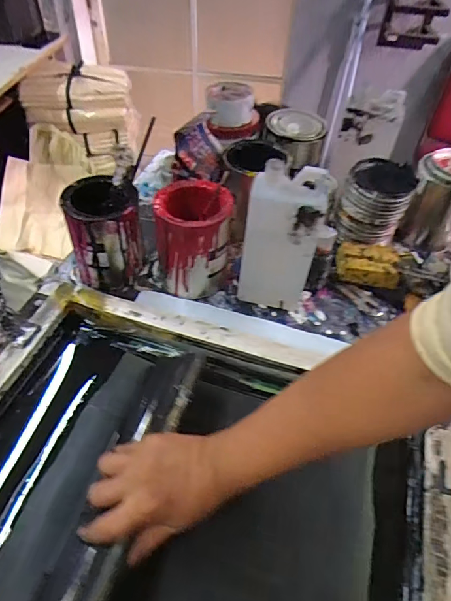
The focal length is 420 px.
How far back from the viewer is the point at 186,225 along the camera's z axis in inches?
21.75

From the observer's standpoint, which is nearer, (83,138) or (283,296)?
(283,296)

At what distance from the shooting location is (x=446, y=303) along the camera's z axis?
298 mm

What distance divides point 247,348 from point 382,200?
12.45 inches

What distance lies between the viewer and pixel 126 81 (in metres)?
1.773

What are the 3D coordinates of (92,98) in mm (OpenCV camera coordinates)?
(-533, -810, 1679)

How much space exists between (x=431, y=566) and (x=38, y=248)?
153.9cm

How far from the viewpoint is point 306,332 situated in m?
0.620

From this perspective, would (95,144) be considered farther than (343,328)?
Yes

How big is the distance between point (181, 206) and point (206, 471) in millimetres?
402

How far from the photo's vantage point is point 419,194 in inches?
28.44

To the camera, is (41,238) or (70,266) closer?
(70,266)

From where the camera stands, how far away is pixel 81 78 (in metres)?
1.702

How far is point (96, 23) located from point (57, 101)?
1.609 ft

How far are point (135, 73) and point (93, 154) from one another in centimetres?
43.3

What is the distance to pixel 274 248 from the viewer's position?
55.5cm

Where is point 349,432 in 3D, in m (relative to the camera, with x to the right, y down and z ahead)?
(0.104, 0.111, 0.351)

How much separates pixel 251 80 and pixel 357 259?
5.528 ft

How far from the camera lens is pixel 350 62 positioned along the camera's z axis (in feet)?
6.001

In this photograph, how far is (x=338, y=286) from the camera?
2.214ft

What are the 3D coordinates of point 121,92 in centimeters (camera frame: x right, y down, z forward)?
(-42.5, -84.8, 170.7)

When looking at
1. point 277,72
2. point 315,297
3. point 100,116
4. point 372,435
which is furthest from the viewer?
point 277,72

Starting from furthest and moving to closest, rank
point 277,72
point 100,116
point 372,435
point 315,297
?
point 277,72
point 100,116
point 315,297
point 372,435
